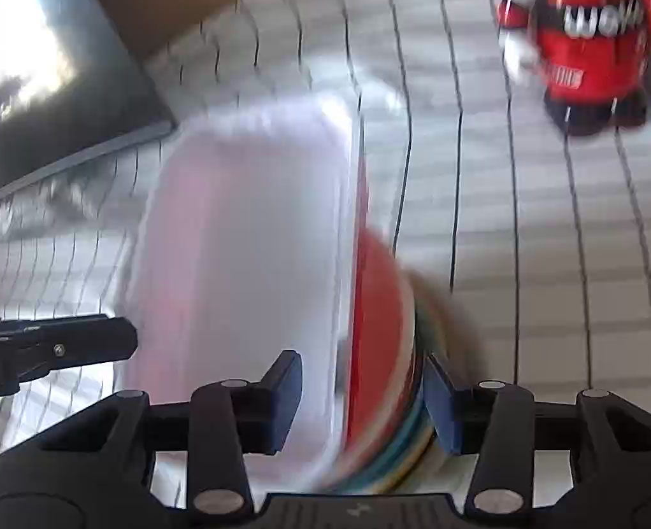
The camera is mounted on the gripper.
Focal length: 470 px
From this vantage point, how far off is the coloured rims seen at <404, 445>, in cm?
20.7 centimeters
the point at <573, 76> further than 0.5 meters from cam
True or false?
False
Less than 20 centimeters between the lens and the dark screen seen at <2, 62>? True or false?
False
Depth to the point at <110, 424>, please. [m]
0.080 meters
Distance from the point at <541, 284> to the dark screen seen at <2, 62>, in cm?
60.0 centimeters
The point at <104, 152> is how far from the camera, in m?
0.510 meters
